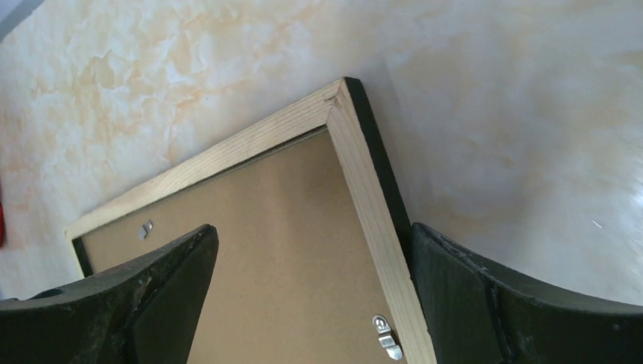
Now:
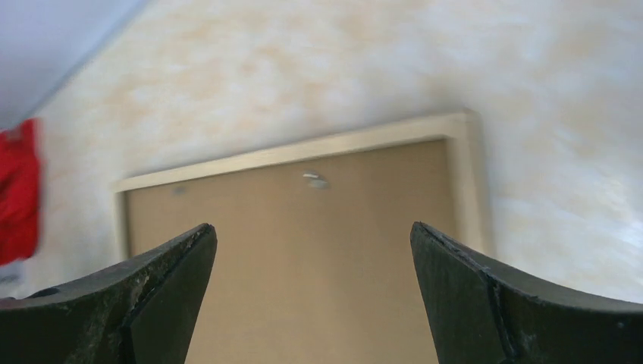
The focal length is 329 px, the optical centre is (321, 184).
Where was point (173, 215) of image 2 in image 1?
hidden
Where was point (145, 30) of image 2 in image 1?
out of view
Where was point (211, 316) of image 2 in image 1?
out of view
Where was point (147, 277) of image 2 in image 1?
on the gripper
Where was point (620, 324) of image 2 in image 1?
on the gripper
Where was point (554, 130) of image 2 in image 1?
out of view
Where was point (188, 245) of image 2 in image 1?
on the gripper
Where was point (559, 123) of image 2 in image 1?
out of view
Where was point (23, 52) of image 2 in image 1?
out of view
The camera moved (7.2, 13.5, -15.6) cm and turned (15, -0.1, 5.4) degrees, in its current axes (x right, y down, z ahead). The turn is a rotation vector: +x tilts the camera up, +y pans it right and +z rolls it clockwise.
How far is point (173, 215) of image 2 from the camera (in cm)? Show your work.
In image 1: hidden, so can't triangulate
Estimated depth ≈ 39.4 cm
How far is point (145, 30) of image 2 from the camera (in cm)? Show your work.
In image 1: out of view, so can't triangulate
Estimated depth ≈ 41.9 cm
